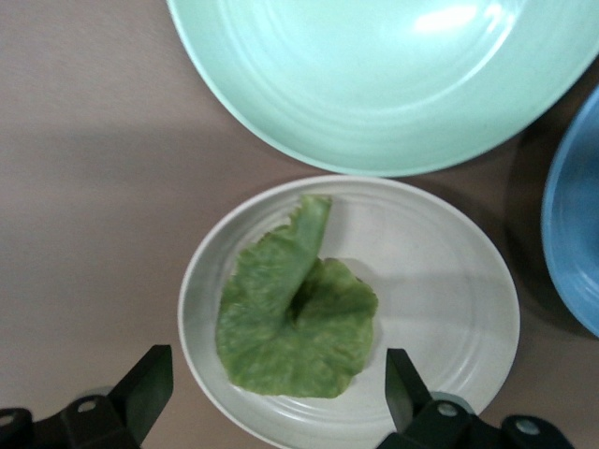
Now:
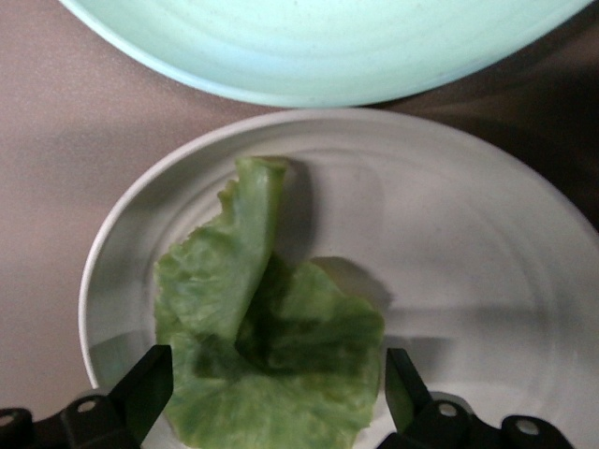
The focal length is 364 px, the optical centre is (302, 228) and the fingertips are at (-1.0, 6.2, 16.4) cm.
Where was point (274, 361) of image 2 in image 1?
[304, 324]
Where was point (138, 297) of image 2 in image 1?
[213, 276]
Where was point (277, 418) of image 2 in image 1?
[297, 367]
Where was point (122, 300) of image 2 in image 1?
[205, 278]
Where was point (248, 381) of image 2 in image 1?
[281, 339]
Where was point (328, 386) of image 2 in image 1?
[337, 343]
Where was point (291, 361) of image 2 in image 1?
[315, 325]
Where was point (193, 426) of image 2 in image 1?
[237, 370]
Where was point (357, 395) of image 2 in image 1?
[355, 350]
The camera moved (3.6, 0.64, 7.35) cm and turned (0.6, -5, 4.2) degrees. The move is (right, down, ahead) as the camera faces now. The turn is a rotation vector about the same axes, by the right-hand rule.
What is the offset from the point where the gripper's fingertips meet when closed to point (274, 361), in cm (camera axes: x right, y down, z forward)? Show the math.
Match in image 1: (304, 324)
Lens distortion: small
Corrected for the turn = (304, 324) rotated by (-0.6, 5, -4.2) degrees = (343, 327)
Disparity in x = 343 - 274 = 69 px
Pixels from centre = 343 - 302 = 41 px
Depth = (focal length * move right - pixels from centre * move ahead) / disparity = (364 * 3.6 - 41 * 7.35) / 69 = (1310.4 - 301.35) / 69 = 1009.05 / 69 = 14.6 cm
Right of the camera = (x - centre x) * depth / focal length = (274 - 302) * 14.6 / 364 = -1.1 cm
Down from the camera = (y - centre y) * depth / focal length = (361 - 228) * 14.6 / 364 = 5.3 cm
Offset = (right, down, depth) - fingertips = (-1.1, 5.3, 14.6) - (-1.0, 6.2, 16.4) = (-0.1, -0.9, -1.8) cm
Between the fingers? maybe
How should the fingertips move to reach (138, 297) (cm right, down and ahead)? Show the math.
Match in image 1: (213, 276)
Lens distortion: small
Corrected for the turn = (213, 276) rotated by (-0.6, 5, -4.2) degrees = (250, 284)
Disparity in x = 250 - 138 = 112 px
Pixels from centre = 250 - 302 = -52 px
Depth = (focal length * move right - pixels from centre * move ahead) / disparity = (364 * 3.6 - (-52) * 7.35) / 112 = (1310.4 - (-382.2)) / 112 = 1692.6 / 112 = 15.1 cm
Right of the camera = (x - centre x) * depth / focal length = (138 - 302) * 15.1 / 364 = -6.8 cm
Down from the camera = (y - centre y) * depth / focal length = (297 - 228) * 15.1 / 364 = 2.9 cm
Offset = (right, down, depth) - fingertips = (-6.8, 2.9, 15.1) - (-1.0, 6.2, 16.4) = (-5.8, -3.3, -1.3) cm
Between the fingers? no
